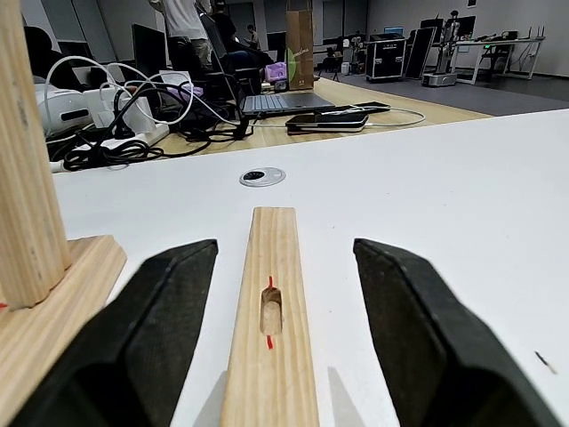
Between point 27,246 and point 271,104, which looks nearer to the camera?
point 27,246

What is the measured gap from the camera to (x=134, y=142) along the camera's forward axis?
441mm

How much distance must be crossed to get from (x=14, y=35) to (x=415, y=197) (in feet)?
0.979

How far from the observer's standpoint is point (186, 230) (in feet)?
0.810

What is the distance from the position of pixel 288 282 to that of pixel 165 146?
48.7 cm

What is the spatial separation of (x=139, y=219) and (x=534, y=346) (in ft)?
1.018

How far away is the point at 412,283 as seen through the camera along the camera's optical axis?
0.063 metres

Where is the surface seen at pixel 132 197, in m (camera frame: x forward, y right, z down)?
(0.319, -0.179, -0.038)

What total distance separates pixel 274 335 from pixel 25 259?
0.433ft

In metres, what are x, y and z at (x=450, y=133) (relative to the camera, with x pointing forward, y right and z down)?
(0.417, 0.256, -0.147)

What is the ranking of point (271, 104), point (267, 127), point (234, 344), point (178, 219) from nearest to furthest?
1. point (234, 344)
2. point (178, 219)
3. point (267, 127)
4. point (271, 104)

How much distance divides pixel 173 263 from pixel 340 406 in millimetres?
99

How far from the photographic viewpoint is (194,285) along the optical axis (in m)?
0.083

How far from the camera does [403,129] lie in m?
0.496

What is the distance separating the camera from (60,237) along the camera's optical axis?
160 mm

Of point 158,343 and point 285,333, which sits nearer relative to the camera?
point 158,343

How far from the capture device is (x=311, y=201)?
0.276m

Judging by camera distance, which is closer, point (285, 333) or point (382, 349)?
point (382, 349)

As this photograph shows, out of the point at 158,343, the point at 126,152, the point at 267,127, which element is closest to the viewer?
the point at 158,343

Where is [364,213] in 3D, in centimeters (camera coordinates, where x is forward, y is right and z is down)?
(24.7, 7.4, -1.4)

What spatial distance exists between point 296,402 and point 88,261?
0.159 meters

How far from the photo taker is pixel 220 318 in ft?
0.535

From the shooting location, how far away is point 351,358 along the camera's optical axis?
0.444 feet
